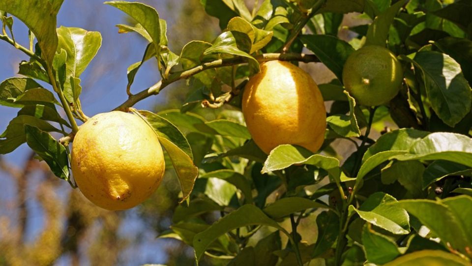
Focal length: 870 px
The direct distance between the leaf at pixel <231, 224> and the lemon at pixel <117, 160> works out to 12.5 centimeters.
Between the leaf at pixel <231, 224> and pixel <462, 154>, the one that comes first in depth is pixel <462, 154>.
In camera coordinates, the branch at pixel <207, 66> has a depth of 70.8 centimeters.
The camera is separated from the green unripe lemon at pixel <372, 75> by 68.3 centimeters.
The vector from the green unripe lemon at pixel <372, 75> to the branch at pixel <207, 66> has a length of 13.4 centimeters.
